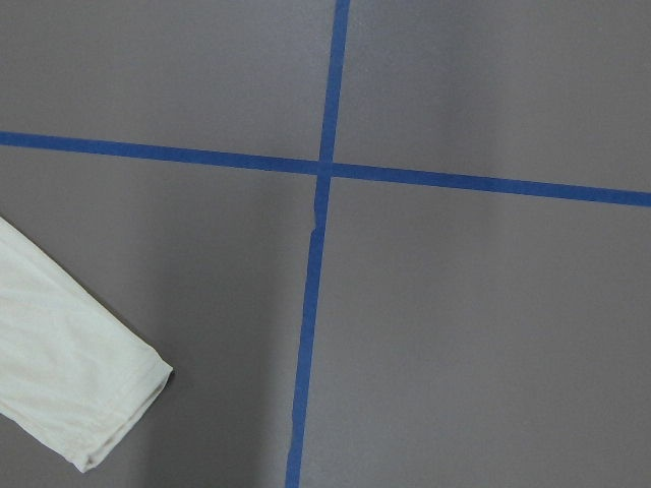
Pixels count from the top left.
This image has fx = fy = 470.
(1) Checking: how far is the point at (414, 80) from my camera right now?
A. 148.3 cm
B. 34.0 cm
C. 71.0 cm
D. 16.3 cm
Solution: B
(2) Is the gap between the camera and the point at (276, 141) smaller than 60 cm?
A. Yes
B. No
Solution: A
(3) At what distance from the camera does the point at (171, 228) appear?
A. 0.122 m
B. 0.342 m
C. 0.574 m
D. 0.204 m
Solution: B
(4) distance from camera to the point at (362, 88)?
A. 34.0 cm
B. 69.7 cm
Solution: A
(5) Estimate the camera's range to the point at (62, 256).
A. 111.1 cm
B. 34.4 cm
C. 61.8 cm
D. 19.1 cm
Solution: B
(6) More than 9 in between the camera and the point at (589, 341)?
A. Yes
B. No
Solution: A
